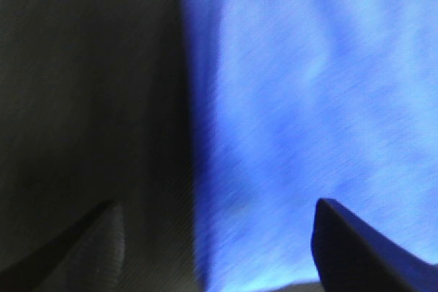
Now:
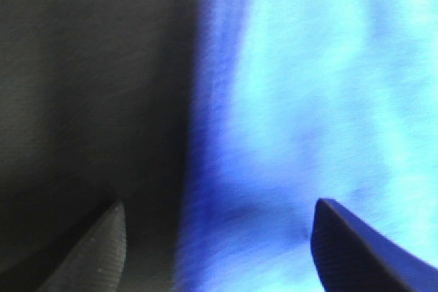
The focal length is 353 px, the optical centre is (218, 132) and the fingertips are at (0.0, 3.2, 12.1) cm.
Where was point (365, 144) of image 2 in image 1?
[345, 144]
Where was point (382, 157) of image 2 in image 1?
[361, 154]
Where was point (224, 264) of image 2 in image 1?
[232, 248]
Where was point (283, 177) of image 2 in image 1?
[275, 172]
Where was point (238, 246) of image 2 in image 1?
[242, 232]
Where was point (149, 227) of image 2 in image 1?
[168, 219]
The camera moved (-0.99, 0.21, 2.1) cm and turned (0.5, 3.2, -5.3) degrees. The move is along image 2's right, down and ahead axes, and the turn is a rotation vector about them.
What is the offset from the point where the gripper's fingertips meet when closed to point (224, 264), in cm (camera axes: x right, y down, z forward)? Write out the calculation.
Same point in image 1: (232, 248)
Lens distortion: small
Corrected for the turn = (232, 248) rotated by (-0.5, -3.2, 5.3) degrees = (201, 251)
Parallax in x = 201 - 224 = -23 px
Pixels from centre = 201 - 218 = -17 px
Depth = (focal length * move right - pixels from centre * move ahead) / parallax = (353 * (-0.99) - (-17) * 2.1) / (-23) = (-349.47 - (-35.7)) / (-23) = -313.77 / (-23) = 13.6 cm
Right of the camera = (x - centre x) * depth / focal length = (224 - 218) * 13.6 / 353 = 0.2 cm
Down from the camera = (y - centre y) * depth / focal length = (264 - 132) * 13.6 / 353 = 5.1 cm
From the fingertips = (right, down, depth) - fingertips = (0.2, 5.1, 13.6) - (0.0, 3.2, 12.1) = (0.2, 1.9, 1.5) cm
Between the fingers? no
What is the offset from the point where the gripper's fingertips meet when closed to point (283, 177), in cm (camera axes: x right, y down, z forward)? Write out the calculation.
Same point in image 1: (275, 172)
Lens distortion: small
Corrected for the turn = (275, 172) rotated by (-0.5, -3.2, 5.3) degrees = (251, 179)
Parallax in x = 251 - 283 = -32 px
Pixels from centre = 251 - 218 = 33 px
Depth = (focal length * move right - pixels from centre * move ahead) / parallax = (353 * (-0.99) - 33 * 2.1) / (-32) = (-349.47 - 69.3) / (-32) = -418.77 / (-32) = 13.1 cm
Right of the camera = (x - centre x) * depth / focal length = (283 - 218) * 13.1 / 353 = 2.4 cm
Down from the camera = (y - centre y) * depth / focal length = (177 - 132) * 13.1 / 353 = 1.7 cm
From the fingertips = (right, down, depth) - fingertips = (2.4, 1.7, 13.1) - (0.0, 3.2, 12.1) = (2.4, -1.5, 1.0) cm
Between the fingers? maybe
